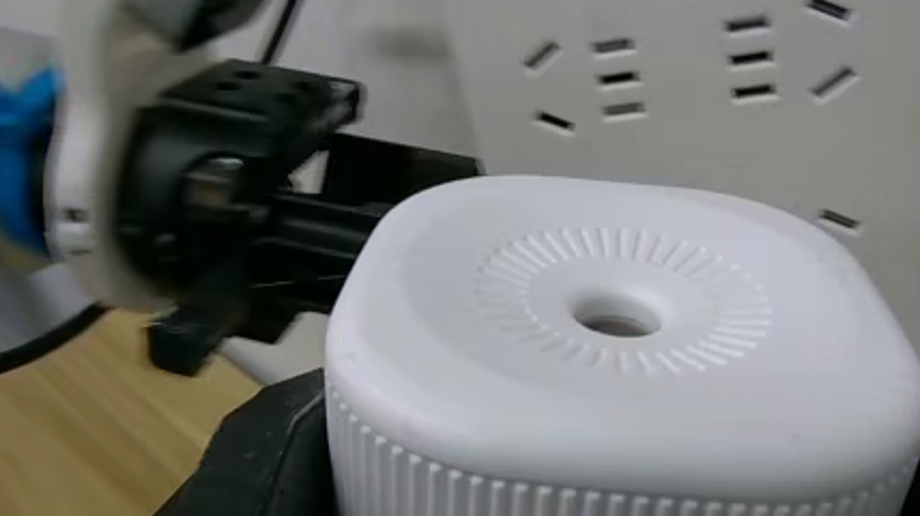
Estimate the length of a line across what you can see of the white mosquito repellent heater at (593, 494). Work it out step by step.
Actual size ≈ 5.0 cm
Edge pixels: (336, 494), (906, 494)
Size in the image = 906 − 336 = 570 px
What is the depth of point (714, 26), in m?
0.151
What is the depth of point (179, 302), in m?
0.183
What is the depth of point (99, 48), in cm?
16.8
